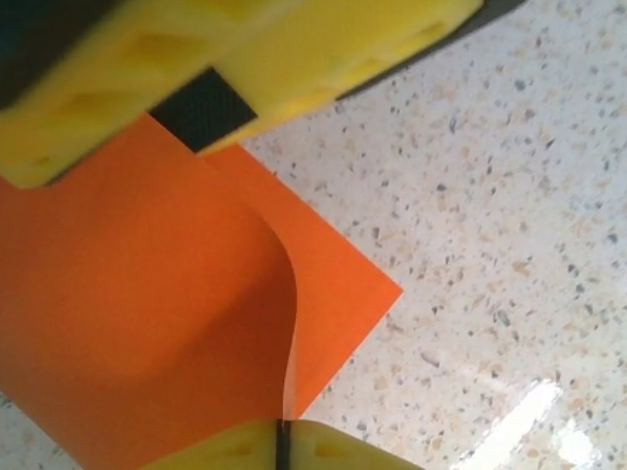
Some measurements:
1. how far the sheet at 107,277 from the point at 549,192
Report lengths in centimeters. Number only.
13.8
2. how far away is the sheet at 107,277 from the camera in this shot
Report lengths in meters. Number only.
0.150
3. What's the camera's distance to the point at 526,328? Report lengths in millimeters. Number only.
171
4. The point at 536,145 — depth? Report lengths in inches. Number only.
7.3
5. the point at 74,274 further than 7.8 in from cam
no
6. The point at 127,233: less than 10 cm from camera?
no
